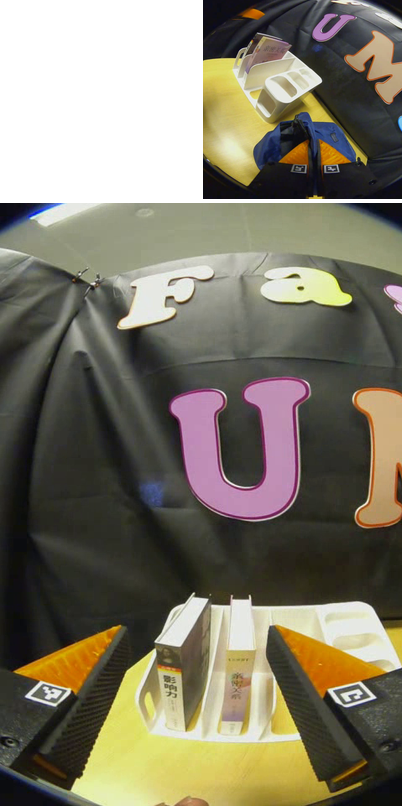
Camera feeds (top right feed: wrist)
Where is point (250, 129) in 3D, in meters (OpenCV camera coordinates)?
(-0.173, 0.106, 0.237)

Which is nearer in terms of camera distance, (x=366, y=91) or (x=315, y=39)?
(x=366, y=91)

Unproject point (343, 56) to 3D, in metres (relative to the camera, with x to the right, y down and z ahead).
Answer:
(0.220, -0.277, 0.406)

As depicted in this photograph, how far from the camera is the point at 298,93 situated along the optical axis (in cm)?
26.8

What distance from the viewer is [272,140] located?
192 mm

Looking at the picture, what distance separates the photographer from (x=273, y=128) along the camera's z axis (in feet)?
0.959

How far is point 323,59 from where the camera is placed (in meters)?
0.506

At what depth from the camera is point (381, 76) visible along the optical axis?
292 mm

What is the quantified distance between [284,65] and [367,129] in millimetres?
644

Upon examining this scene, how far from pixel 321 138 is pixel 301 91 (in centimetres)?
23.0

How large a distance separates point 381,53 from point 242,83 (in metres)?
0.662

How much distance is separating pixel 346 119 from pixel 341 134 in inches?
6.92

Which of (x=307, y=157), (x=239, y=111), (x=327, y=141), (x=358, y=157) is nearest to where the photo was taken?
(x=307, y=157)

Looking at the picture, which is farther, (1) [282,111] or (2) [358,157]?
(2) [358,157]

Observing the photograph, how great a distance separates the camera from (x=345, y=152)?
0.289 m

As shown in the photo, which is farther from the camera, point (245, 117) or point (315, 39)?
point (315, 39)

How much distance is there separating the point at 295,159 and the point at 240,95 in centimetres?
33.3

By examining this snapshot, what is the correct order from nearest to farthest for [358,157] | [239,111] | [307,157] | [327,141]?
[307,157]
[239,111]
[327,141]
[358,157]

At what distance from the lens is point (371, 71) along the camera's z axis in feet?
1.048

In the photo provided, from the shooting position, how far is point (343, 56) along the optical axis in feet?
1.334

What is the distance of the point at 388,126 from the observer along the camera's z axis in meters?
0.313

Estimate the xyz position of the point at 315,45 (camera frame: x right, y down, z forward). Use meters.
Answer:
(0.072, -0.426, 0.508)

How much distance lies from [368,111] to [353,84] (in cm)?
20.1
